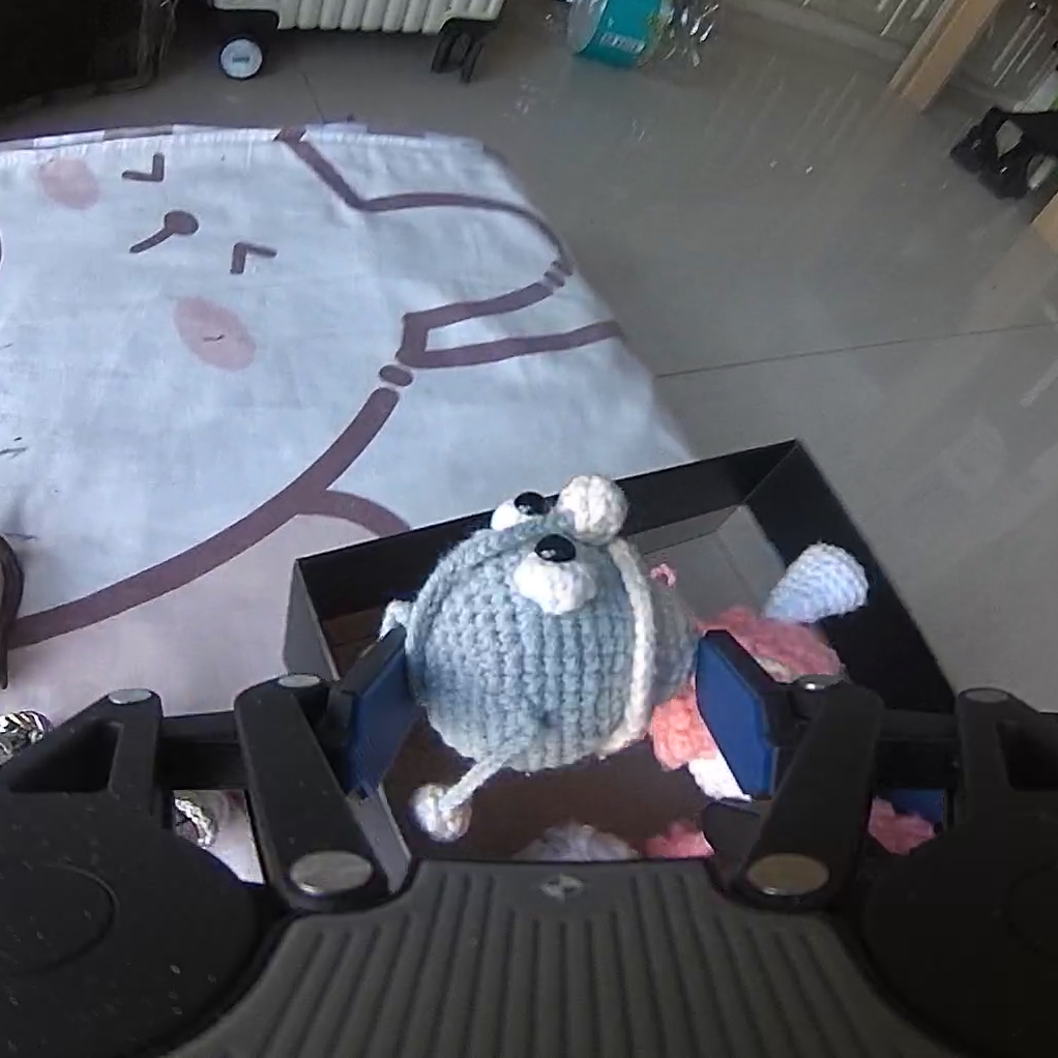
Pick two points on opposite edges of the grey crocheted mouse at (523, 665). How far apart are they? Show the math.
Actual size ≈ 4.6 cm
Edges: (458, 545), (576, 761)
Apparent size = √((576 - 458)² + (761 - 545)²) = 246 px
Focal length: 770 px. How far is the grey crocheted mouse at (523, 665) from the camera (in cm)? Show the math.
Depth = focal length · actual size / apparent size = 770 · 4.6 / 246 = 14.4 cm
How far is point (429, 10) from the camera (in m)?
0.766
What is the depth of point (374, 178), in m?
0.399
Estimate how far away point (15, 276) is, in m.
0.282
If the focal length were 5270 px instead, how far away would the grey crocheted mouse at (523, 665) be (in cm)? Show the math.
Depth = focal length · actual size / apparent size = 5270 · 4.6 / 246 = 98.5 cm
